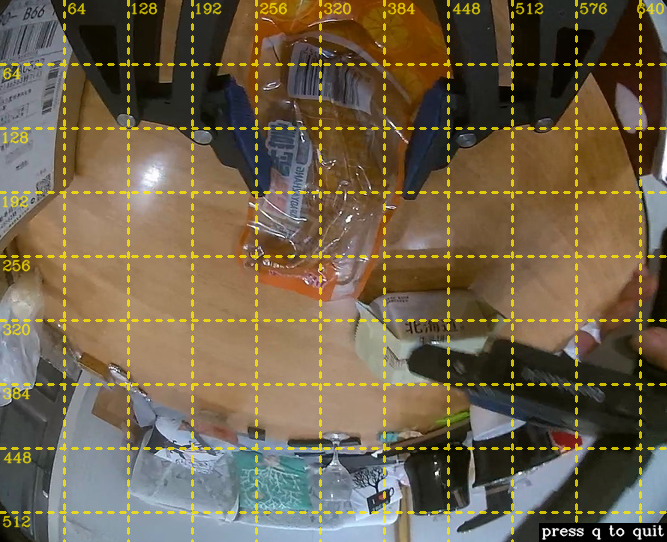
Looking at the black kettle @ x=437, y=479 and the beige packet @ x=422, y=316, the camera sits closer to the beige packet.
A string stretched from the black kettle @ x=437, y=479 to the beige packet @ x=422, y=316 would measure 17.7 inches.
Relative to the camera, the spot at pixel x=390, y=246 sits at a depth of 6.2 inches.
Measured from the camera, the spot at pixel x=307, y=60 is 3.5 inches away.
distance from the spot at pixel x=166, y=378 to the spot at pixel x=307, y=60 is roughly 16.2 inches
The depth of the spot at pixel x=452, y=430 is 16.0 inches.
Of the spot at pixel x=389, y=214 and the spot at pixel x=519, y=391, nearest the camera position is the spot at pixel x=519, y=391.
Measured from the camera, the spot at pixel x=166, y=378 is 12.9 inches away.
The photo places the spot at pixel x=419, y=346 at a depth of 5.8 inches.
